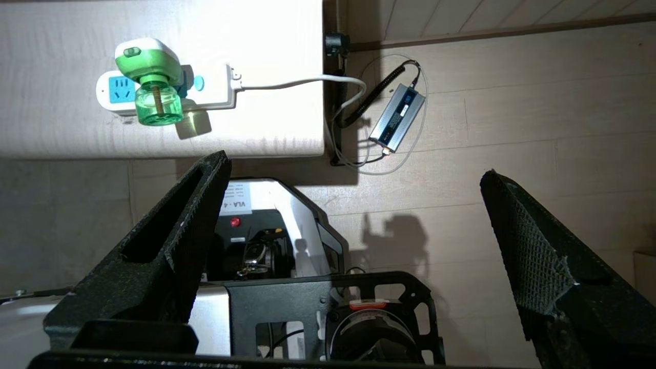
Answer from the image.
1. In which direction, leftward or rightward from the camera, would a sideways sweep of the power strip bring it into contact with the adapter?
rightward
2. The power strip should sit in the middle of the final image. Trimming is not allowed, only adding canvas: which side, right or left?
left
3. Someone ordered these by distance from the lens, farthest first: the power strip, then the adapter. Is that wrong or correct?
wrong
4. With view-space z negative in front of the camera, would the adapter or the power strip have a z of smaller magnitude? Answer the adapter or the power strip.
the power strip
